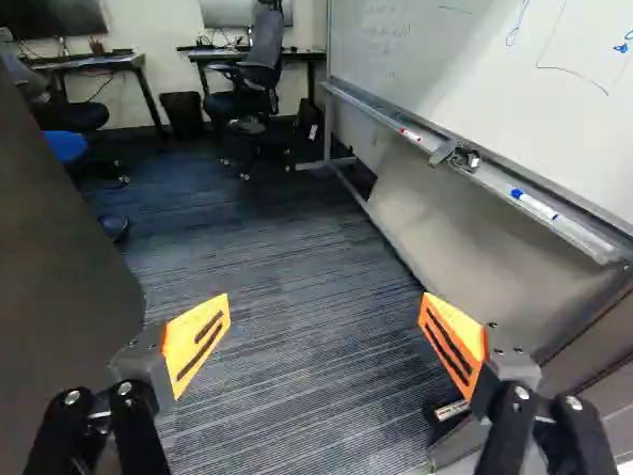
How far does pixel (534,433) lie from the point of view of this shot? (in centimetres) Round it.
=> 10 centimetres
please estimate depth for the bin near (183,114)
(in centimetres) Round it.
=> 261 centimetres
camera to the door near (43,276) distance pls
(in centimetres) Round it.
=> 60 centimetres
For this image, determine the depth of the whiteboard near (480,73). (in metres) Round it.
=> 0.71 metres
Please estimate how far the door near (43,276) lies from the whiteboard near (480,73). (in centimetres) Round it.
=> 125 centimetres
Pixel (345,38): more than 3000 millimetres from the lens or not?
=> No
